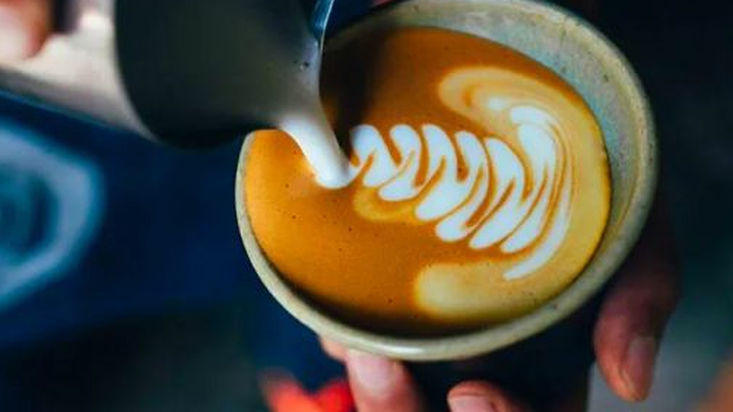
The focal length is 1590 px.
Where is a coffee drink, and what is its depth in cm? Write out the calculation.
Location: (434, 186)
Edges: (250, 218), (603, 154)
Span in the image = sqrt((603 - 250)^2 + (218 - 154)^2) = 359 px
True span ≈ 8.8 cm
Depth = focal length * true span / span in the image = 1590 * 8.8 / 359 = 39.0 cm
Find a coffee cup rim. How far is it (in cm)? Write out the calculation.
Location: (545, 309)
Edges: (329, 338), (638, 84)
Span in the image = sqrt((638 - 329)^2 + (338 - 84)^2) = 400 px
True span ≈ 8.6 cm
Depth = focal length * true span / span in the image = 1590 * 8.6 / 400 = 34.2 cm
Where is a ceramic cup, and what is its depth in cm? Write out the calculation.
Location: (600, 97)
Edges: (373, 351), (597, 32)
Span in the image = sqrt((597 - 373)^2 + (351 - 32)^2) = 390 px
True span ≈ 9.3 cm
Depth = focal length * true span / span in the image = 1590 * 9.3 / 390 = 37.9 cm
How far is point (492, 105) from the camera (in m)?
0.409
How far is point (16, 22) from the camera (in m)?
0.295
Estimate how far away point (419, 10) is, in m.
0.415
